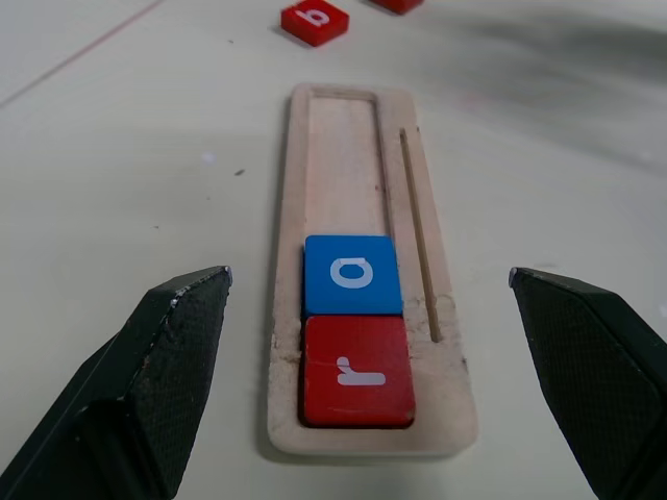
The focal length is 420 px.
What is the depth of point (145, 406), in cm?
6.2
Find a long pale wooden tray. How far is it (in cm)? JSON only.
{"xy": [355, 161], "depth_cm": 18.9}
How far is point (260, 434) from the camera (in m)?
0.118
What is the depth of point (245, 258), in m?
0.155
